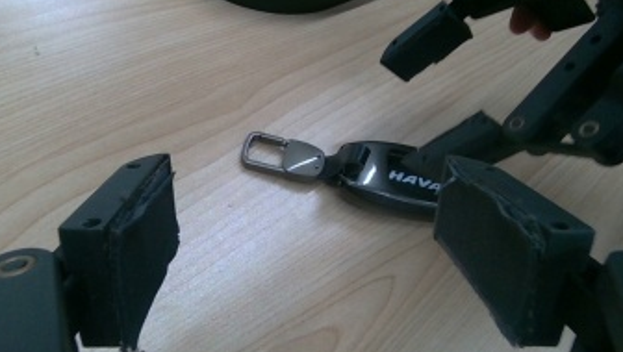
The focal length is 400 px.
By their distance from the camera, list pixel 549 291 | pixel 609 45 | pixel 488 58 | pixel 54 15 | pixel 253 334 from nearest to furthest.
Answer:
pixel 549 291, pixel 609 45, pixel 253 334, pixel 54 15, pixel 488 58

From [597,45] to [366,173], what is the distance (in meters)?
0.101

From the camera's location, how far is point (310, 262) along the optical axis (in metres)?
0.189

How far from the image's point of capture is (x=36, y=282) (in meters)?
0.065

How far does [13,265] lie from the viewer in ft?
0.227

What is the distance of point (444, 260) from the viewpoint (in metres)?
0.209

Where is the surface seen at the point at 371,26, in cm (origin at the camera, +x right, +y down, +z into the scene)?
(4.3, -10.7, 29.6)

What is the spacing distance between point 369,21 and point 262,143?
0.143m

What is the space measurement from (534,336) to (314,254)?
121mm

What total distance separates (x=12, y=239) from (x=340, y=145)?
0.164m

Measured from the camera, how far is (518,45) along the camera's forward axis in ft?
1.089

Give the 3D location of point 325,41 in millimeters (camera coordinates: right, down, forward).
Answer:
(9, -90, 274)

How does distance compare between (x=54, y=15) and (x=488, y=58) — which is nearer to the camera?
(x=54, y=15)

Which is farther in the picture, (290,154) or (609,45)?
(290,154)

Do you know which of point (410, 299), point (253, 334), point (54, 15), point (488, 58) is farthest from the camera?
point (488, 58)

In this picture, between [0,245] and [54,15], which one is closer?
[0,245]

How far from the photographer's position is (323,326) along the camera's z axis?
174 millimetres

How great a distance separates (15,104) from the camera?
18.9 centimetres

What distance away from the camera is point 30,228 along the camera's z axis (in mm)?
161

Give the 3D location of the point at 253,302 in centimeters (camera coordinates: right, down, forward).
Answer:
(-2.5, 5.5, 17.2)

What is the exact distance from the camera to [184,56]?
0.770 ft

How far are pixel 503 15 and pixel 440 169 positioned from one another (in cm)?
24.1

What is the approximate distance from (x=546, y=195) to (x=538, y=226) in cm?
20.4
